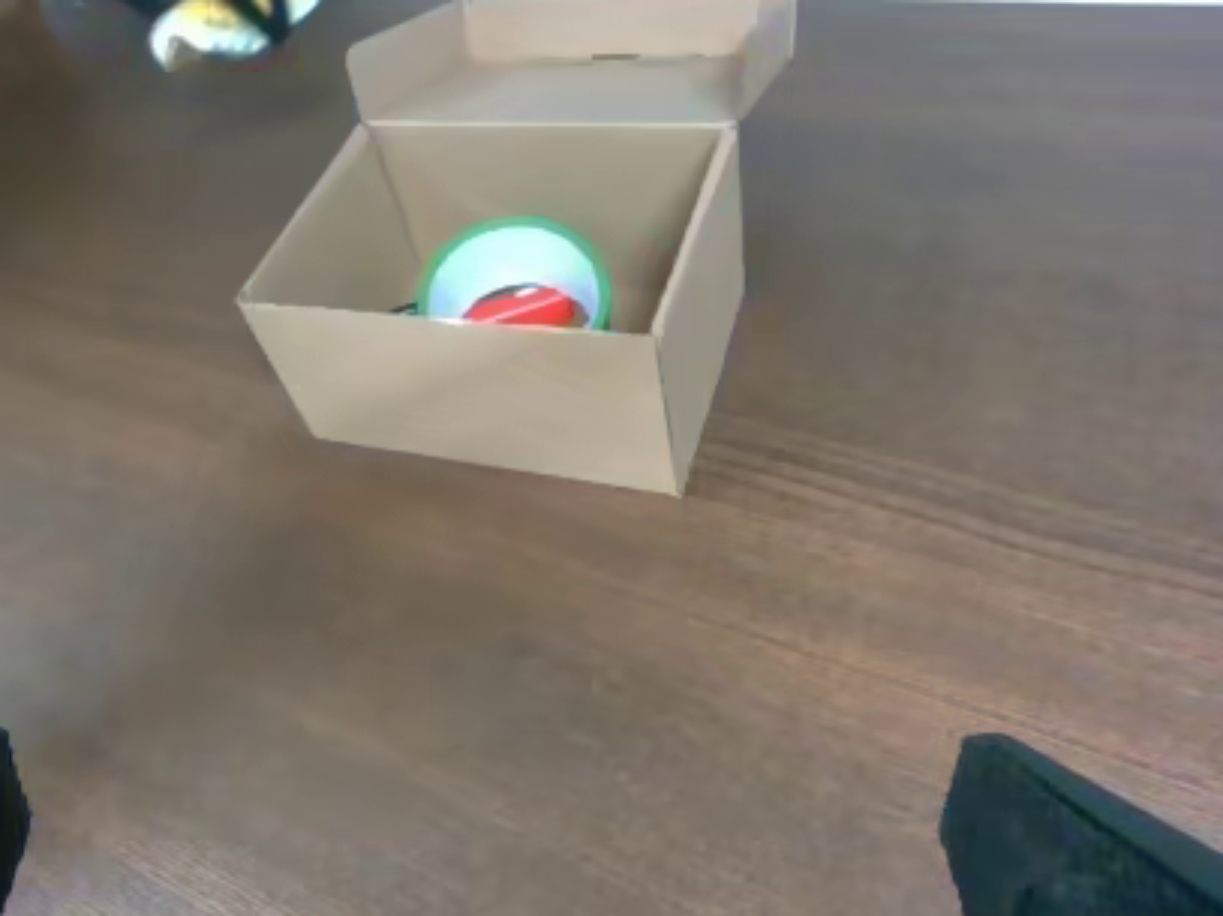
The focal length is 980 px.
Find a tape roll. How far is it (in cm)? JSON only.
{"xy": [512, 253], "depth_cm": 46.8}
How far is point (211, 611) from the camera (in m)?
0.448
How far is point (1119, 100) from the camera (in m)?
0.532
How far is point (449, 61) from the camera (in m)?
0.564
